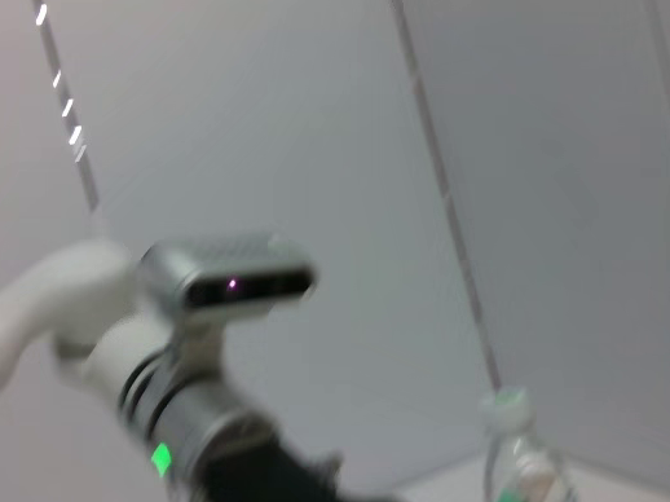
For the surface at (652, 378) and the surface at (87, 118), which is farther from the camera?
Answer:
the surface at (87, 118)
For the surface at (520, 54) and the surface at (454, 97), which is farther from the camera?
Answer:
the surface at (454, 97)
does the surface at (35, 430) sit further than 100 centimeters away from the lens
Yes or no?
Answer:
no
Looking at this photo, what's the depth of the surface at (475, 34)?
Answer:
roughly 82.8 centimeters
distance from camera to the surface at (520, 240)?
Answer:
roughly 84.8 centimeters
Please estimate how far the surface at (520, 240) lies from the surface at (87, 118).
Answer:
roughly 48.4 centimeters
What's the distance between the surface at (652, 378) and the surface at (475, 34)?
Answer:
roughly 39.2 centimeters
